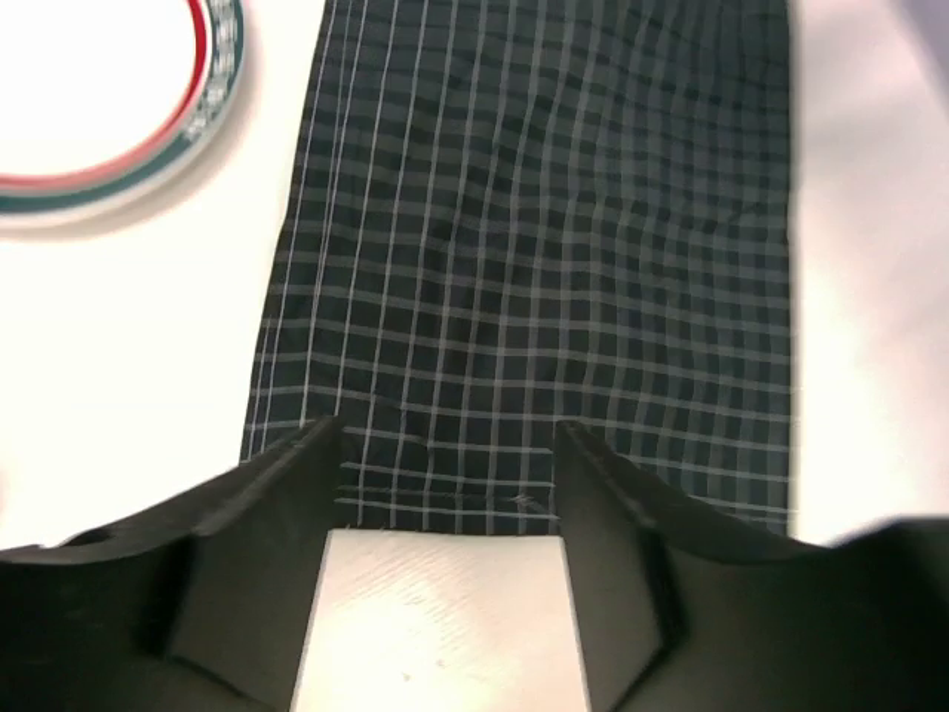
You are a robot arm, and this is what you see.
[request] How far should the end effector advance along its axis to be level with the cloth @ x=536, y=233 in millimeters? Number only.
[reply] 172
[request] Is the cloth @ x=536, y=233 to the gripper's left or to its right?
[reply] right
